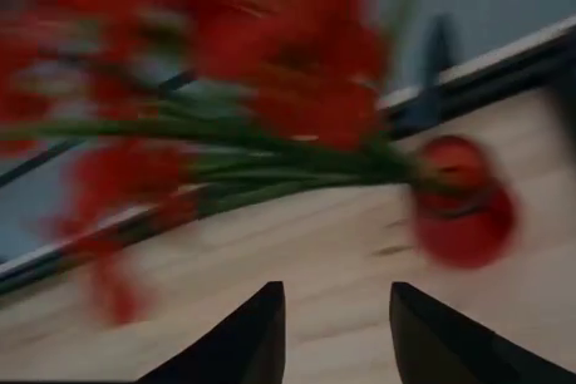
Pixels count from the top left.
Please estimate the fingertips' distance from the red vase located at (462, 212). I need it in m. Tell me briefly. The red vase located at (462, 212) is 0.162 m away.
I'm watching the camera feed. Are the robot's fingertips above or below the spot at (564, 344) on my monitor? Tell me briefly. The robot's fingertips appear above the spot at (564, 344) in the picture.
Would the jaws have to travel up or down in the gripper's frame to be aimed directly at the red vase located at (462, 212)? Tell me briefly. Move the gripper down.
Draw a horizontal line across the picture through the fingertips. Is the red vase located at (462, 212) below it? No.
